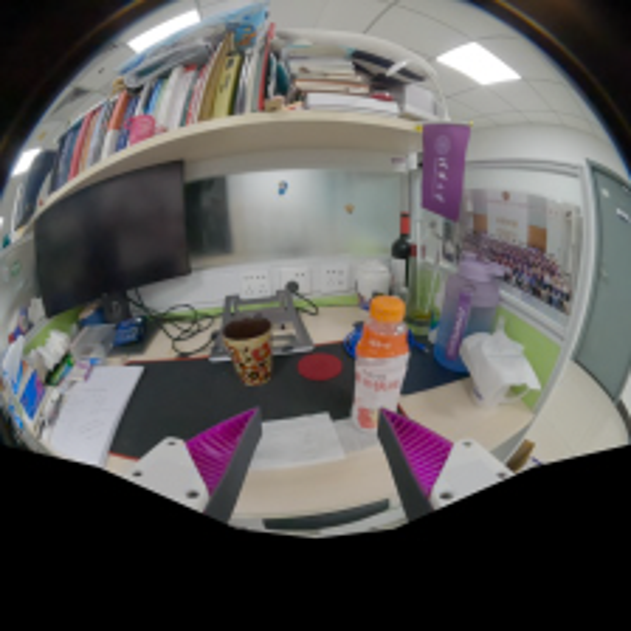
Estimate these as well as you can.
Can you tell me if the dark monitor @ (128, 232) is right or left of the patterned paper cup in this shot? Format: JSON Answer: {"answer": "left"}
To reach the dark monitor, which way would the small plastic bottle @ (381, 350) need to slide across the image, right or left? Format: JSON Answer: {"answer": "left"}
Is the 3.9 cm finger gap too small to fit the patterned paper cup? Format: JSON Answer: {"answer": true}
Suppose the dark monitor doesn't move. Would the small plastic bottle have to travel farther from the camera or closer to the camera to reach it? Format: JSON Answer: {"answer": "farther"}
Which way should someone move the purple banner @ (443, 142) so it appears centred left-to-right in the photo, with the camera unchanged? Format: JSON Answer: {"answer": "left"}
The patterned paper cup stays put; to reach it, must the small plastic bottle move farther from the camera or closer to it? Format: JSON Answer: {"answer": "farther"}
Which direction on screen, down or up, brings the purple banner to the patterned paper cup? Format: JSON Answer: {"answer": "down"}
